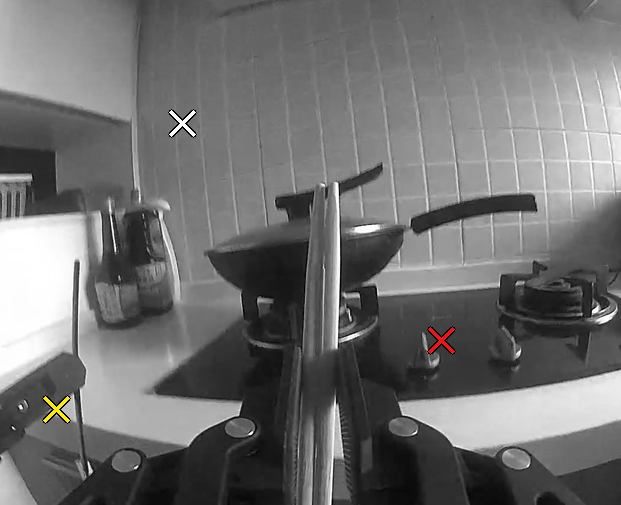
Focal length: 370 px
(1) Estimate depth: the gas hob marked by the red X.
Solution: 0.467 m.
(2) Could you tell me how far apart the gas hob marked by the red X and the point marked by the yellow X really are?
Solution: 0.512 m.
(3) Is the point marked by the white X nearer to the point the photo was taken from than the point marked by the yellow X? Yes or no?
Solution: No.
